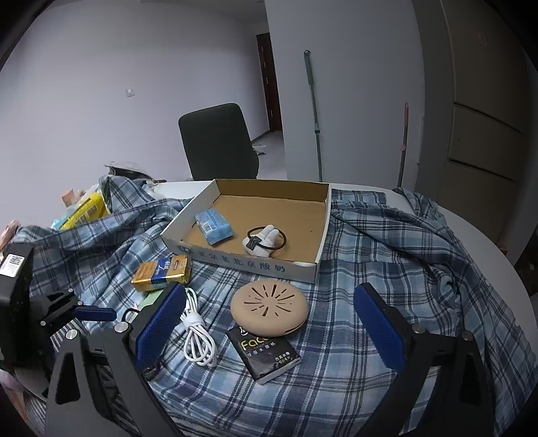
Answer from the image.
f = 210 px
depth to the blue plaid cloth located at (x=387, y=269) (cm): 24.3
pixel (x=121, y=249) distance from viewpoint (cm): 30.7
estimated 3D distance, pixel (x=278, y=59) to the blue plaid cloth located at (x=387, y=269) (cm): 137.1
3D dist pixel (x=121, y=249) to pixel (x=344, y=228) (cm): 39.3
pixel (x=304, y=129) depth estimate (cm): 127.4
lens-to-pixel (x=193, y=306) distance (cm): 22.4
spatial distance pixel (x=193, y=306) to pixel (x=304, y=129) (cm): 132.6
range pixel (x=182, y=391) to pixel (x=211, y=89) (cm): 297.5
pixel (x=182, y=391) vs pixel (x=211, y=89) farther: pixel (x=211, y=89)
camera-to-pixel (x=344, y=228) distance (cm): 31.6
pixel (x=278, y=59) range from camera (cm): 102.0
